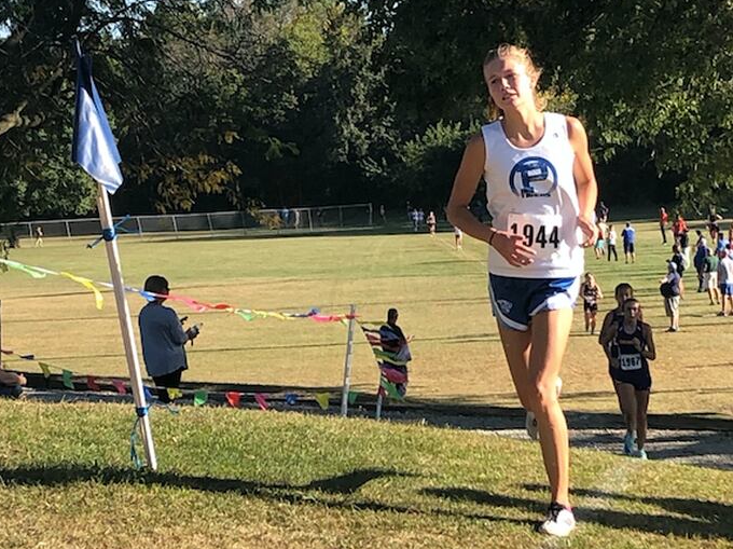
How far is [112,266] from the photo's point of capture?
5.71m

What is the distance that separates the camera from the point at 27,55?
47.0 feet

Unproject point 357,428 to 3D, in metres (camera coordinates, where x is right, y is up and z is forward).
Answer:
(-0.07, -1.11, 7.64)

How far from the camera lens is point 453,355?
22.3 metres

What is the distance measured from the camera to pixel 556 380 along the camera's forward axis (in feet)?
15.5

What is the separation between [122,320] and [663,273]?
114ft

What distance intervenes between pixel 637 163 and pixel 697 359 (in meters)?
59.5

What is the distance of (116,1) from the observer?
49.4 ft

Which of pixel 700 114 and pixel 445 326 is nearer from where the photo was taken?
pixel 700 114

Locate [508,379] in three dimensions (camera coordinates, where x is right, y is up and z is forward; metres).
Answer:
(2.60, -1.92, 19.46)

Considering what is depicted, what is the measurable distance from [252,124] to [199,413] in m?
10.2

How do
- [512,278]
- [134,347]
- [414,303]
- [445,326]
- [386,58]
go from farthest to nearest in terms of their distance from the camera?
1. [414,303]
2. [445,326]
3. [386,58]
4. [134,347]
5. [512,278]

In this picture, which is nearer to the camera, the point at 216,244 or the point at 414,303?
the point at 414,303

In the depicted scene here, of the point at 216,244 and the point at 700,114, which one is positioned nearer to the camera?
the point at 700,114

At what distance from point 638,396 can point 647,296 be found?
21129 millimetres

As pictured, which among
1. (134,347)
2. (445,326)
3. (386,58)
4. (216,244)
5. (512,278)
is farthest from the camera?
(216,244)

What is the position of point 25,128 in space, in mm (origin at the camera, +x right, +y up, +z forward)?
(-5374, 2293, 16876)

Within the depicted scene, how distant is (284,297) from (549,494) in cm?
3041

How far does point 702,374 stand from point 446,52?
828 centimetres

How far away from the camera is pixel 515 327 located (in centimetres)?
474

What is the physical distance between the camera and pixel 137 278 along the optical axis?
4512 centimetres

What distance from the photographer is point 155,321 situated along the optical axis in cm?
1268

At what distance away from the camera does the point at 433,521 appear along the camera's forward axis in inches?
189
